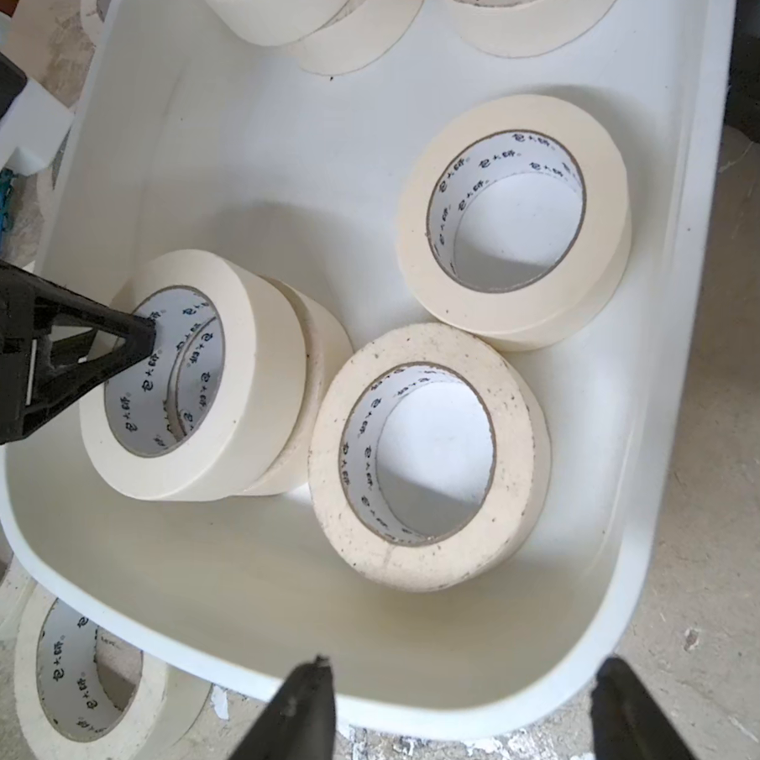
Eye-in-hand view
1. Is the left half of the image free of the art tape roll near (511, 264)?
Yes
2. If you faced the camera, which of your ears, right or left, would be farther from the shallow white plastic storage box near (237, 156)?
Left
